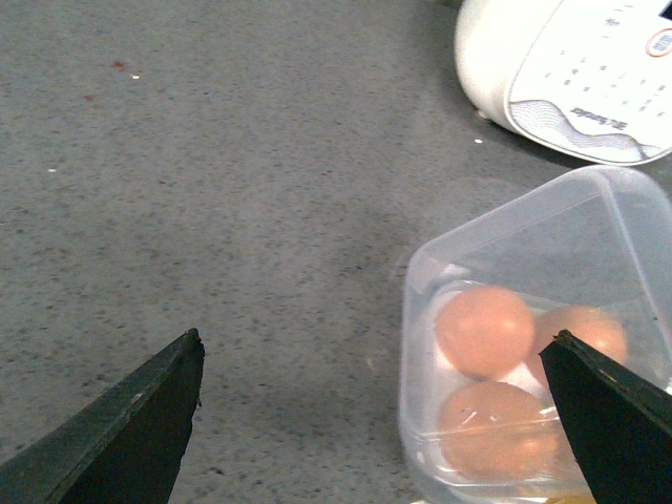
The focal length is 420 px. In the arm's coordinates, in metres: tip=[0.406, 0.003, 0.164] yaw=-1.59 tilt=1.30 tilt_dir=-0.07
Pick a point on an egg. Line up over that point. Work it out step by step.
Egg: pixel (484, 328)
Spot straight below the gripper: (304, 484)
Error right in the image ≈ 0.065 m
Error up in the image ≈ 0.048 m
Image right, in the arm's axes = (cos(yaw), sin(yaw)) = (cos(-1.59), sin(-1.59)) = (-0.019, -1.000)
Image up, in the arm's axes = (-sin(yaw), cos(yaw)) = (1.000, -0.019)
Move = error right × image right + error up × image up = 0.065 × (-0.019, -1.000) + 0.048 × (1.000, -0.019) = (0.047, -0.066) m
Target = tip + move = (0.406, 0.003) + (0.047, -0.066) = (0.453, -0.063) m
Length of the move = √(0.047² + (-0.066)²) = 0.081 m
Already lined up (within 0.02 m)? 0.081 ≥ 0.02, so no
